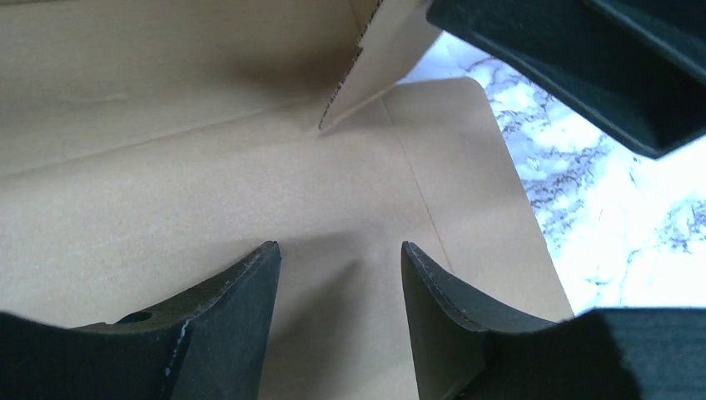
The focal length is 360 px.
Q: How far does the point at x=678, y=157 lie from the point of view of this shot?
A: 11.4 in
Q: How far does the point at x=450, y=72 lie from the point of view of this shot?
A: 8.2 in
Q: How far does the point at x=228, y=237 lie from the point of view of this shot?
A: 5.9 in
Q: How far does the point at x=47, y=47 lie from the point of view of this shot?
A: 5.5 in
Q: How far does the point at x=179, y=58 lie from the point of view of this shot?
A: 6.1 in
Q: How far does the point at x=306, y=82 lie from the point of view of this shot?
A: 6.8 in
